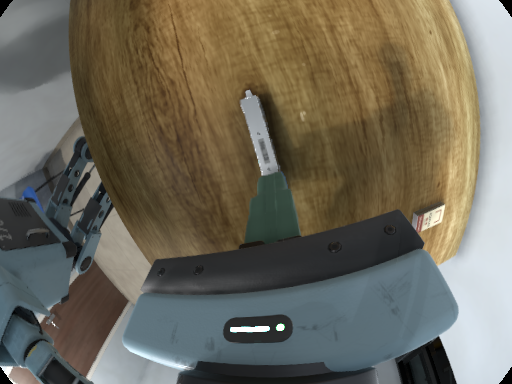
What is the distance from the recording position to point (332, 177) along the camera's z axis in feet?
0.619

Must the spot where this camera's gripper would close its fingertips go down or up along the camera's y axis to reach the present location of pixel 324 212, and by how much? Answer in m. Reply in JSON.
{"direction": "down", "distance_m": 0.030}

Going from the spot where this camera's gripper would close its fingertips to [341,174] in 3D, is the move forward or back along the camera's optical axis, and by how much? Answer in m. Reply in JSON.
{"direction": "forward", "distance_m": 0.034}

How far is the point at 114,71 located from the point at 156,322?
0.268 meters

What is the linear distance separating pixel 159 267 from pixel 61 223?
85.9cm

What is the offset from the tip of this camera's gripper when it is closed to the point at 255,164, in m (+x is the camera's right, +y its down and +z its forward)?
(-0.014, -0.022, 0.039)

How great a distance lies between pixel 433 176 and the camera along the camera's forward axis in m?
0.171

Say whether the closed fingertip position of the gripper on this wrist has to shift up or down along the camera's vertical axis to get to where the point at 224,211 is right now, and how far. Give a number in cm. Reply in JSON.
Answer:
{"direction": "down", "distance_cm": 2.9}

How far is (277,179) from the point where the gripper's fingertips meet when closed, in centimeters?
1.9

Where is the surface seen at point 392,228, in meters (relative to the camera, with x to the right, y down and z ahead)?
(0.046, 0.012, 0.050)

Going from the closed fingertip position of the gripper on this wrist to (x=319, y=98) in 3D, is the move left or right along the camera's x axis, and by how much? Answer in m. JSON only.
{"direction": "right", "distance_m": 0.047}

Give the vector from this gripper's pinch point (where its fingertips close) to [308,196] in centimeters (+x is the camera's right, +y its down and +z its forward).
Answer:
(4.4, 1.1, 4.8)

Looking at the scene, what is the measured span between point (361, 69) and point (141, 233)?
36.0cm

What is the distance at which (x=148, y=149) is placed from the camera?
7.63 inches

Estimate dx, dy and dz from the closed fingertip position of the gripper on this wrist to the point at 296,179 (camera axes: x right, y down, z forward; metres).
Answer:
(0.029, -0.007, 0.042)

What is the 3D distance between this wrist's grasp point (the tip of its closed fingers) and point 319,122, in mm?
80

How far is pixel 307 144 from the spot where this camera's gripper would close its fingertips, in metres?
0.061

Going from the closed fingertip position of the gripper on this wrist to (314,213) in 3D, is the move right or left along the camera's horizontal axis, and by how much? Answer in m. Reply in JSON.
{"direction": "right", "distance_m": 0.054}

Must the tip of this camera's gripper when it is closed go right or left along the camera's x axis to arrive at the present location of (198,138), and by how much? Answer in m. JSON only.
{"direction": "left", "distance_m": 0.074}

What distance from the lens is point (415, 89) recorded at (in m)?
0.134
